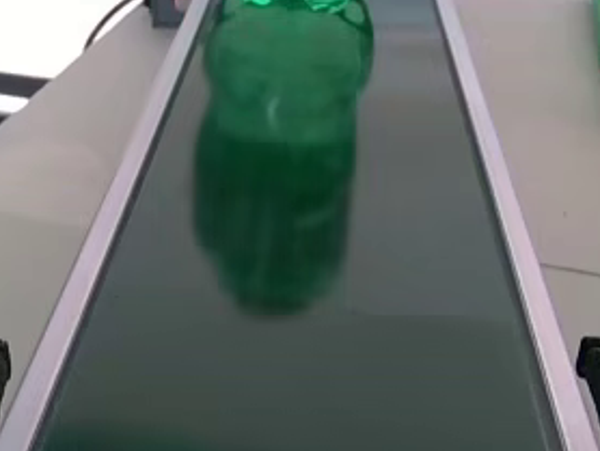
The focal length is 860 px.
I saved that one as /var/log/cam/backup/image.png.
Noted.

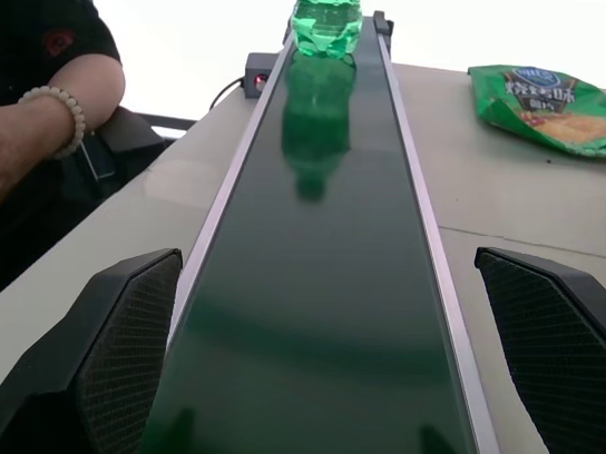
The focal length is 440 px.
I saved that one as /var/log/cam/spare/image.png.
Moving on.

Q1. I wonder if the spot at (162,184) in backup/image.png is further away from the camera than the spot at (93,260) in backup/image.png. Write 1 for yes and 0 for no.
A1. 1

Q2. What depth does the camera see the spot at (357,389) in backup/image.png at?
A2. 13.3cm

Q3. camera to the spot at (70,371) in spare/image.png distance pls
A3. 5.7cm

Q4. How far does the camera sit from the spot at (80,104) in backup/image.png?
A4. 39.8cm

